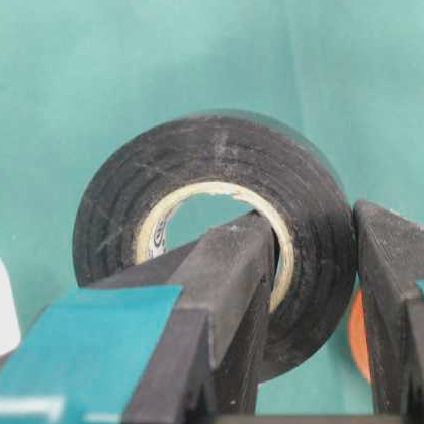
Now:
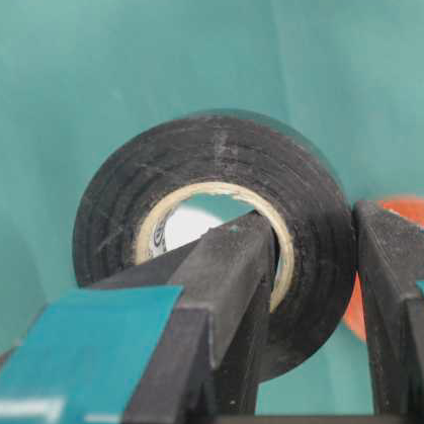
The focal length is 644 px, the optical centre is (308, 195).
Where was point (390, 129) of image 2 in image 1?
[401, 187]
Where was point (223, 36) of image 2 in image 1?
[246, 98]
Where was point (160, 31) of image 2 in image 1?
[188, 92]
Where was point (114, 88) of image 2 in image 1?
hidden
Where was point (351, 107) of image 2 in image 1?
[365, 166]
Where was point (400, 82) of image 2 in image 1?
[411, 143]
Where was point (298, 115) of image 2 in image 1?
hidden
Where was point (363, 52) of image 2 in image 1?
[377, 115]
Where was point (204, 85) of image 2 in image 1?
hidden
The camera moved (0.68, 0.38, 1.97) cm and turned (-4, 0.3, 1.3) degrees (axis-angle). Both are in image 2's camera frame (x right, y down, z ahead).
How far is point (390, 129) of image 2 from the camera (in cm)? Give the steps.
In image 1: (401, 187)
Lens distortion: small
With the camera's turn undone = (401, 187) rotated by (4, -0.3, -1.3) degrees = (397, 140)
Shift in y = 140 - 129 = 11 px
Pixels from centre = 140 - 195 = -55 px
Depth = (focal length · move down - pixels from centre · move ahead) / shift = (644 · 0.38 - (-55) · 1.97) / 11 = (244.72 - (-108.35)) / 11 = 353.07 / 11 = 32.1 cm
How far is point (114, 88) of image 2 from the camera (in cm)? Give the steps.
In image 1: hidden, so can't triangulate
Depth ≈ 32.9 cm
